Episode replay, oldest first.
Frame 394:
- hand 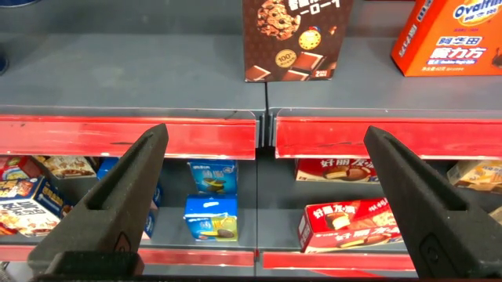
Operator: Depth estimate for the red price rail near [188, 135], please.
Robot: That's 0.245 m.
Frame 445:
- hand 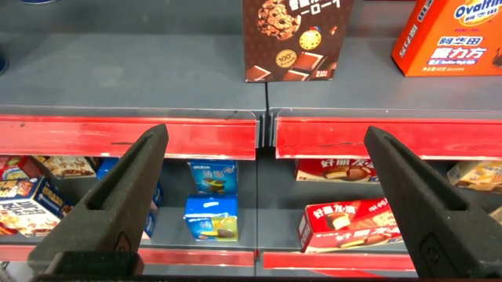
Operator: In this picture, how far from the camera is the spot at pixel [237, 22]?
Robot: 0.348 m, roughly.
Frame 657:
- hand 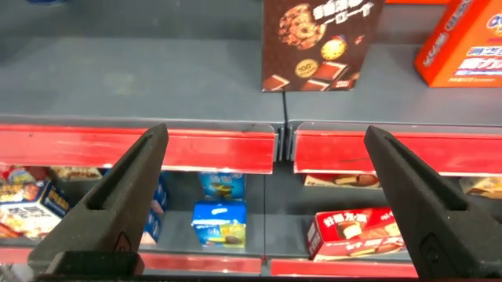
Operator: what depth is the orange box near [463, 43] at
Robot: Maybe 0.215 m.
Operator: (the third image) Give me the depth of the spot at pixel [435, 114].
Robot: I'd estimate 0.227 m.
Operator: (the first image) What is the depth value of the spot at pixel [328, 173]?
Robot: It's roughly 0.627 m from the lens.
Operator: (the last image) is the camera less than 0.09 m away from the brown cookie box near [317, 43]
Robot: nope
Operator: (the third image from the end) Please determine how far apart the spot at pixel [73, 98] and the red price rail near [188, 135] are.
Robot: Straight line: 0.126 m.
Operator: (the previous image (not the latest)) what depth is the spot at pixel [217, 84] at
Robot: The spot at pixel [217, 84] sits about 0.266 m away.
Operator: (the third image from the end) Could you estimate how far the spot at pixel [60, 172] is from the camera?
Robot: Close to 0.633 m.
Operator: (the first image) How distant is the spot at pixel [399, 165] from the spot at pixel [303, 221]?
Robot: The distance is about 0.443 m.
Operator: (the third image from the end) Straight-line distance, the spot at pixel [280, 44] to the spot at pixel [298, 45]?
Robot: Straight line: 0.016 m.
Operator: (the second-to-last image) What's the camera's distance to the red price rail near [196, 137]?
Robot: 0.245 m or so.
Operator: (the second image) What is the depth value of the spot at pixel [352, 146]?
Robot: Its depth is about 0.238 m.
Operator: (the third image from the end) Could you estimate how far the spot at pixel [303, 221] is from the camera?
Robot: 0.510 m, roughly.
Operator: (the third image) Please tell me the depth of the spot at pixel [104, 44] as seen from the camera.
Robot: Looks like 0.315 m.
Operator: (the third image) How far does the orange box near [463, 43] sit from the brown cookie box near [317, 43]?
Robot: approx 0.125 m
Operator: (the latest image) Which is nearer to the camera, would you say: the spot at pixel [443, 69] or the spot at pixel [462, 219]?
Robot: The closer one is the spot at pixel [462, 219].
